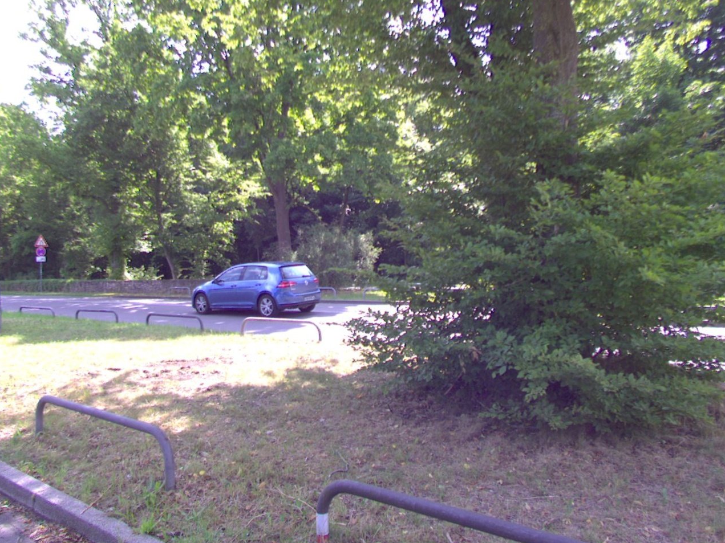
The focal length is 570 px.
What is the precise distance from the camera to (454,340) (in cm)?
477

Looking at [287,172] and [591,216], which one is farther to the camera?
[287,172]

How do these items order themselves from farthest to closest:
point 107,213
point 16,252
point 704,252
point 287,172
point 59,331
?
point 16,252
point 107,213
point 287,172
point 59,331
point 704,252

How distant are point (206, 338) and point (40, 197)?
34.5m

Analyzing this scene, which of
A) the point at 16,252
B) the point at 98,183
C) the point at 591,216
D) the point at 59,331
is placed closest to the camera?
the point at 591,216

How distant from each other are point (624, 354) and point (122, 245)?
116 ft

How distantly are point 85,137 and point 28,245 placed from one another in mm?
18045

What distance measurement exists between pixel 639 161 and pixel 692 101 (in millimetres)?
525

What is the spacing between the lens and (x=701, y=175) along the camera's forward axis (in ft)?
15.5

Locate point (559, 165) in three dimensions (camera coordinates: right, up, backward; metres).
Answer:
(1.57, 0.83, -4.75)

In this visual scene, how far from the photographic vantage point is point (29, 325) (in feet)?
41.1

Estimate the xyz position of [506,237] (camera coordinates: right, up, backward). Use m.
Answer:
(1.13, 0.27, -4.66)

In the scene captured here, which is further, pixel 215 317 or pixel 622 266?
pixel 215 317

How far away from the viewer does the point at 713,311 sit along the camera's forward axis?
4.12m

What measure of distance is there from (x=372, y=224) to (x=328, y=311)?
2684cm

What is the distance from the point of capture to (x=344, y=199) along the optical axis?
4201 centimetres

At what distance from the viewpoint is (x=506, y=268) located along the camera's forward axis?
4.65 m

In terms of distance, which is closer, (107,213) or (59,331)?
(59,331)

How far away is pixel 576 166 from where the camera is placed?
15.3ft

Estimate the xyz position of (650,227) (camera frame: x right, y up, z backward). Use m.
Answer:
(1.90, 0.29, -3.99)

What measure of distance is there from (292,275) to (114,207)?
88.3 ft

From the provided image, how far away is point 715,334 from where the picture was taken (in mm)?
4369

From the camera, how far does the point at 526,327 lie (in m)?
4.57
